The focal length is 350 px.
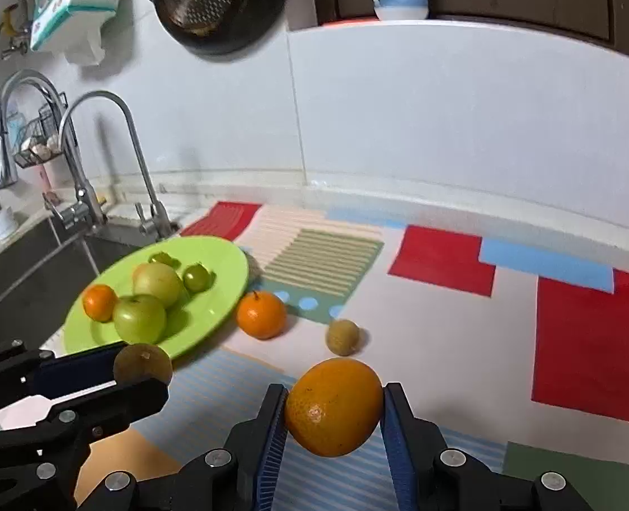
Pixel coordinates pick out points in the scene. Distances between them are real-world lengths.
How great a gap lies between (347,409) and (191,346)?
7.84 inches

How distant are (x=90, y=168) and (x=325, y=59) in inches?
27.44

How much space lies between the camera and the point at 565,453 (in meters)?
0.151

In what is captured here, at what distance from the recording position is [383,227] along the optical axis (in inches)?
15.47

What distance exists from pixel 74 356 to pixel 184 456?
11.2 centimetres

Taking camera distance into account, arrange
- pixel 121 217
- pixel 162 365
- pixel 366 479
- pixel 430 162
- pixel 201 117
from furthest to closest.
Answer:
pixel 121 217
pixel 201 117
pixel 430 162
pixel 366 479
pixel 162 365

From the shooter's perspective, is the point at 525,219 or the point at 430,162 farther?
the point at 430,162

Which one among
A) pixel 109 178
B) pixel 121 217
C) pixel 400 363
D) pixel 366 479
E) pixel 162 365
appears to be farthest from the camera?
pixel 109 178

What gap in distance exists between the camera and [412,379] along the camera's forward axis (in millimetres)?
228

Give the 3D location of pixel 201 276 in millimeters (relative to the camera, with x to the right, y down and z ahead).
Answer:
(-116, 20, 338)

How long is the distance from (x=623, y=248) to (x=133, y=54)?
762mm

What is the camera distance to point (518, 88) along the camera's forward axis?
0.267 meters

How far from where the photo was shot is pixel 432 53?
0.961ft

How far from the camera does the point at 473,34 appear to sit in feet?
0.857

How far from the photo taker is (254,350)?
27.2 cm

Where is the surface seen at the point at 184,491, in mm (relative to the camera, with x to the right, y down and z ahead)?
(-30, 51, 60)

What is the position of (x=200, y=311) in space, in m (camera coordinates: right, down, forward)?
(-0.110, 0.051, 0.315)

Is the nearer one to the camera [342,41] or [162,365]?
[162,365]

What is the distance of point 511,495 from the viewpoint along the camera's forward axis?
5.7 centimetres

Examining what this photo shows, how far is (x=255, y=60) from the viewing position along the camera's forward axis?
1.279 ft

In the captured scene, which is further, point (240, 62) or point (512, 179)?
point (240, 62)

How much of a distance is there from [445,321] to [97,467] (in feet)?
1.007

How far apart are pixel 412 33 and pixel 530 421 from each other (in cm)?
36.1
